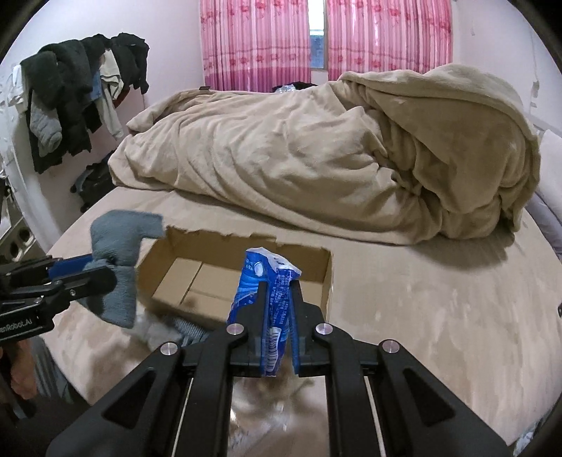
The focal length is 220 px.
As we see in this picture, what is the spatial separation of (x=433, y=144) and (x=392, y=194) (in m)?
0.13

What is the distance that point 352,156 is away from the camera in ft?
1.08

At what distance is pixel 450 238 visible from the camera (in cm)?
38.4

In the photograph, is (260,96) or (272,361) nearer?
(272,361)

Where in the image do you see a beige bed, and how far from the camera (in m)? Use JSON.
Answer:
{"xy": [422, 292], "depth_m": 0.289}

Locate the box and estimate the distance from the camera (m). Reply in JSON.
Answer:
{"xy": [197, 274], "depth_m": 0.318}

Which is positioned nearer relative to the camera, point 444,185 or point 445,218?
point 444,185

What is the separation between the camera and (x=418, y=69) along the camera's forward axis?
1.54 metres

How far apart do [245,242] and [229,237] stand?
0.02 meters

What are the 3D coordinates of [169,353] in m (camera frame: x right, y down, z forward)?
(-0.039, 0.044, 0.061)

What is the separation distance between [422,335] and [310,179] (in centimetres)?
30.6

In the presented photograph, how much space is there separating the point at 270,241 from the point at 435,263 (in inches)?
12.64

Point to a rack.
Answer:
(77, 91)

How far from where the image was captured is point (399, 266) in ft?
1.10

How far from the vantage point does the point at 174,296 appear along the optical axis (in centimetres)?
28.6

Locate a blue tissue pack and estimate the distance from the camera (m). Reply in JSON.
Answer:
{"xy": [279, 293], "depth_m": 0.115}

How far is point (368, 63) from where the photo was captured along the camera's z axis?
1729 mm

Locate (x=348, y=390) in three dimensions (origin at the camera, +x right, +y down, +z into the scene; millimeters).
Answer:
(21, 47, 49)

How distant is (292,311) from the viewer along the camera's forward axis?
95mm

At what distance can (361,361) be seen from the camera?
64mm

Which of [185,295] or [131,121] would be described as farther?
[131,121]

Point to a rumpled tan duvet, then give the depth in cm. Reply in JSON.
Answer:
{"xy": [334, 148], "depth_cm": 33.0}

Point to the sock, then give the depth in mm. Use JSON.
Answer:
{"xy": [119, 246], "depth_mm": 140}
